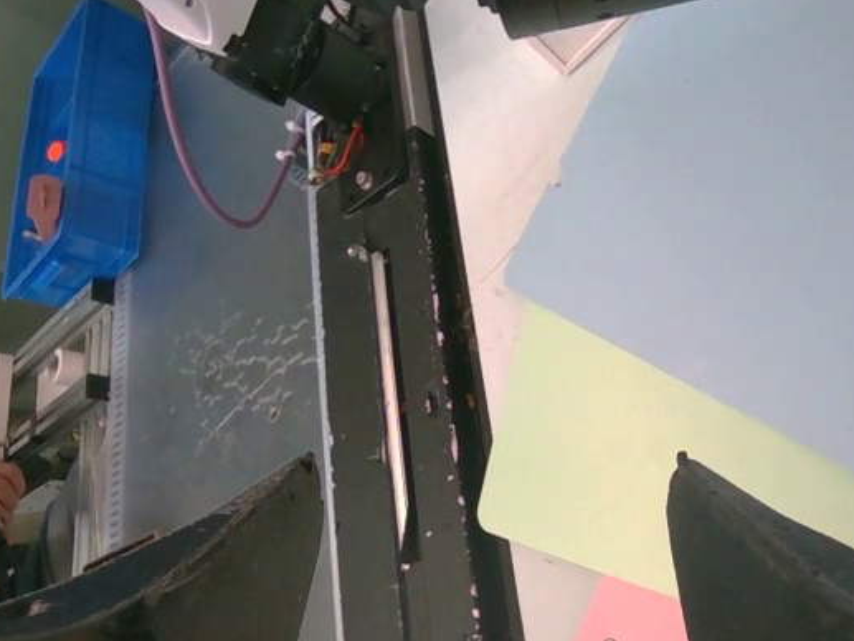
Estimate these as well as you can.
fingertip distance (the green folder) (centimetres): 23.5
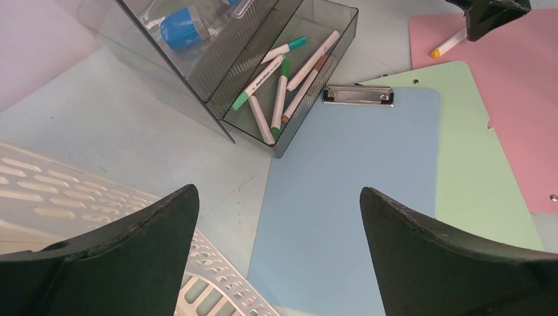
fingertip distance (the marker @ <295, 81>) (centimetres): 30.3
